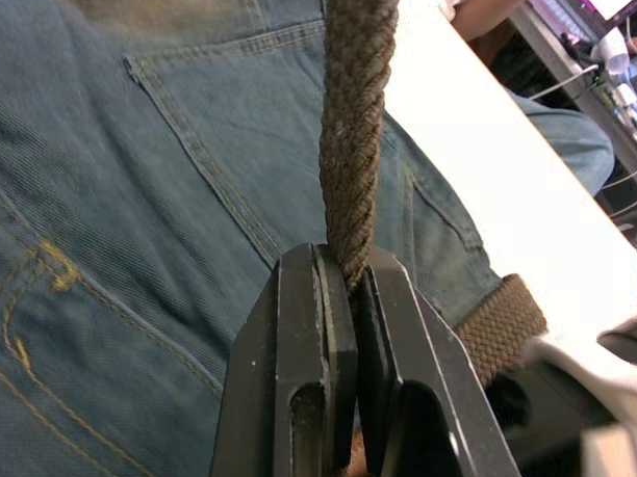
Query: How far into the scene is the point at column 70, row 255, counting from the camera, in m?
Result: 0.150
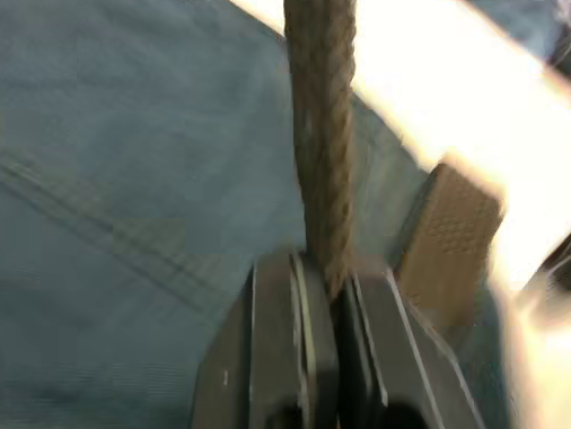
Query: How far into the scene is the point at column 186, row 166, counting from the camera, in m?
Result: 0.177
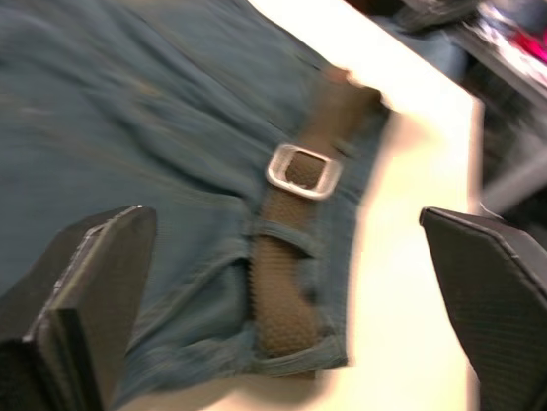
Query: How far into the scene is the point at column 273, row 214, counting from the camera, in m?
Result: 0.254
